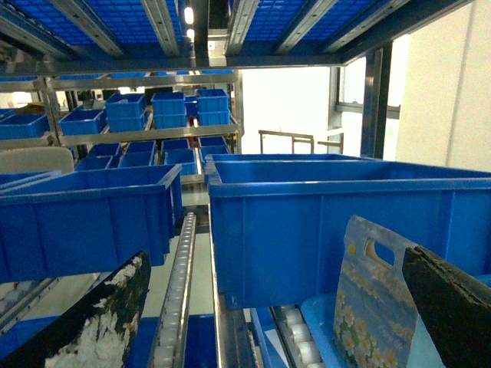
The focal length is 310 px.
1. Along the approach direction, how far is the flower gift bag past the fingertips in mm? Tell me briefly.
Approx. 100 mm.
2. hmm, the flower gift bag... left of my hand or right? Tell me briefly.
The answer is right.
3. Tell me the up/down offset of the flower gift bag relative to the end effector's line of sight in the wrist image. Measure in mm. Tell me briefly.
Estimate: 188 mm down.
